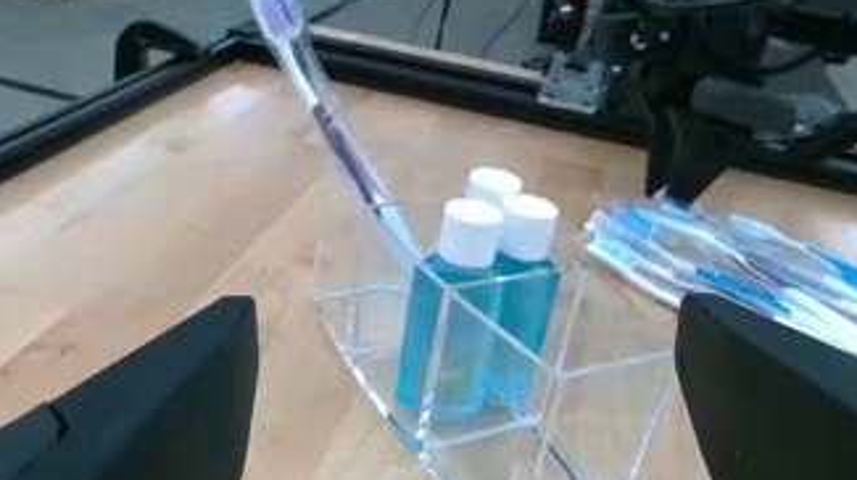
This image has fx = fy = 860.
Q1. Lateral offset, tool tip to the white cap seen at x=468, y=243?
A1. About 2.1 centimetres to the right.

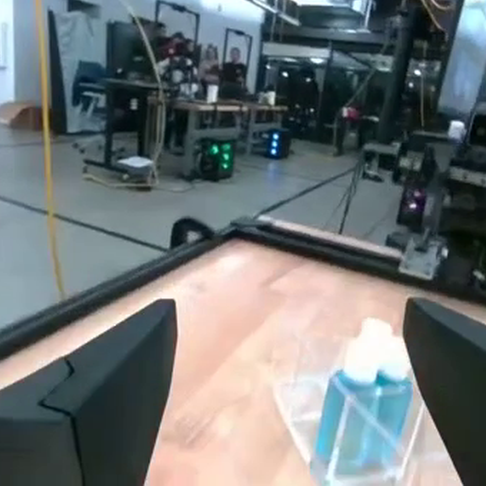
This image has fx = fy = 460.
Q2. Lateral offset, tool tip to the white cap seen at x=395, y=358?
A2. About 9.1 centimetres to the right.

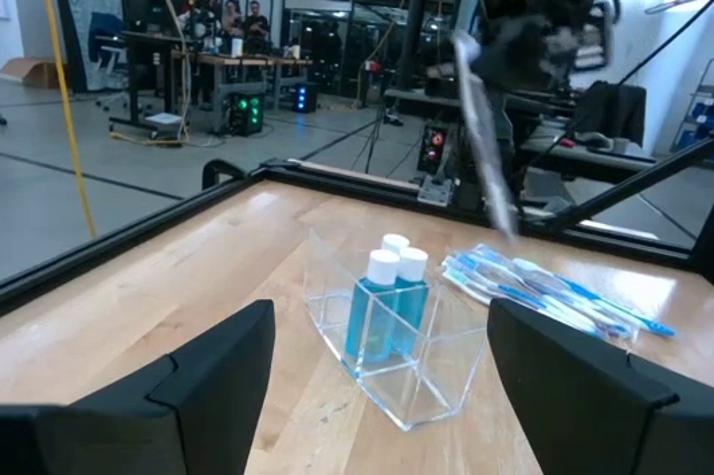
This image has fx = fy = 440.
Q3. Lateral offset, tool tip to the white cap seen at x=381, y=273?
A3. About 2.1 centimetres to the right.

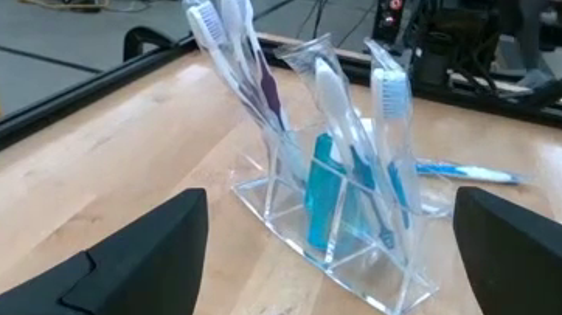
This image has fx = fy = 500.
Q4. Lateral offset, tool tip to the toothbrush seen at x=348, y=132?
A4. About 3.2 centimetres to the right.

